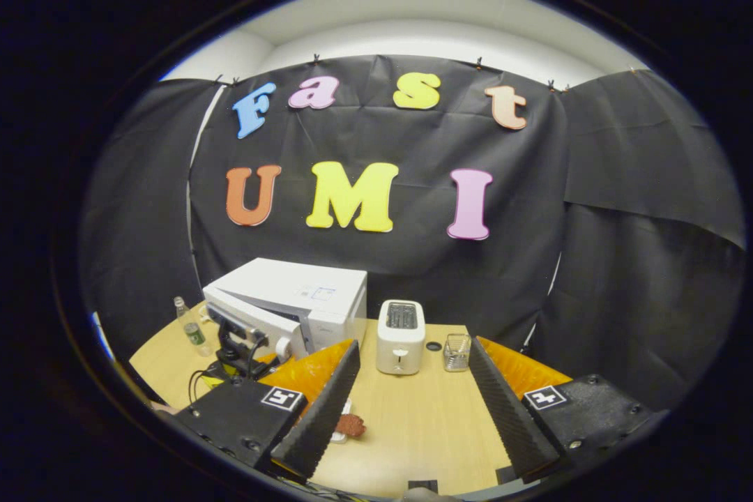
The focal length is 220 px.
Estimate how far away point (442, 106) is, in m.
0.73
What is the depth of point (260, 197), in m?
0.80
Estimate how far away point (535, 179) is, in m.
0.78
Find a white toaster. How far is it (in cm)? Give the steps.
Pixel: (401, 321)
Edges: (377, 336), (425, 338)
Size in pixels = √((425 - 377)² + (338 - 336)²) = 48 px
Actual size ≈ 11.9 cm
Depth = focal length × actual size / size in pixels = 220 × 11.9 / 48 = 54.5 cm
